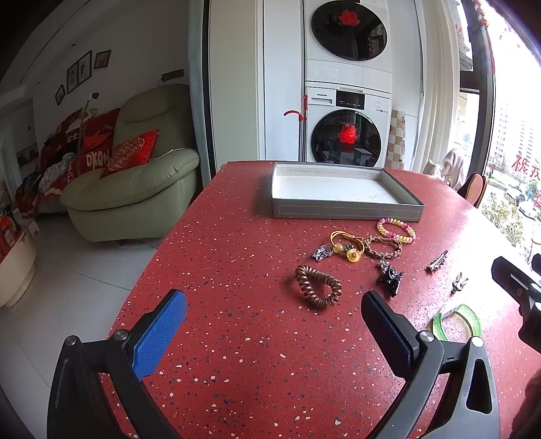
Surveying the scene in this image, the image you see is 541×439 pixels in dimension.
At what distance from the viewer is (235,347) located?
169 mm

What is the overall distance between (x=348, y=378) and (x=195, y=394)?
0.132 m

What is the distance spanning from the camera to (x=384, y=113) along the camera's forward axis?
110.3 centimetres

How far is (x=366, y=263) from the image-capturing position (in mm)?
256

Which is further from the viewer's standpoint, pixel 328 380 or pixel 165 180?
pixel 165 180

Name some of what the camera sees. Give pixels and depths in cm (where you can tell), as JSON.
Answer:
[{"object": "green armchair", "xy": [135, 182], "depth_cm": 86.2}, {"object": "brown spiral hair tie", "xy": [318, 286]}, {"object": "empty grey tray", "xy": [348, 211], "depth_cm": 33.3}, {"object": "pink-yellow beaded bracelet", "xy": [396, 229]}]

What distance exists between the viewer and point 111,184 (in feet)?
2.885

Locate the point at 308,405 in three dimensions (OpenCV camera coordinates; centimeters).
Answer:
(2.8, 13.9, 12.1)

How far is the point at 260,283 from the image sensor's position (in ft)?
0.768

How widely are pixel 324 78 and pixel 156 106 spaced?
1244 mm

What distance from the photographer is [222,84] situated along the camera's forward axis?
34.84 inches

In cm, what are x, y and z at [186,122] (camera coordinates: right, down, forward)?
(-61.1, -76.8, 124.6)

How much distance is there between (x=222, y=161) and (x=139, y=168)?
0.489 m

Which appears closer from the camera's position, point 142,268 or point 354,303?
point 354,303

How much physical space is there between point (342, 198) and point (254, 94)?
857 mm

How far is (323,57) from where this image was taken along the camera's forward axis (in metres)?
0.945

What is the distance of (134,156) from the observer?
1.067m

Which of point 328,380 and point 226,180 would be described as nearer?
point 328,380
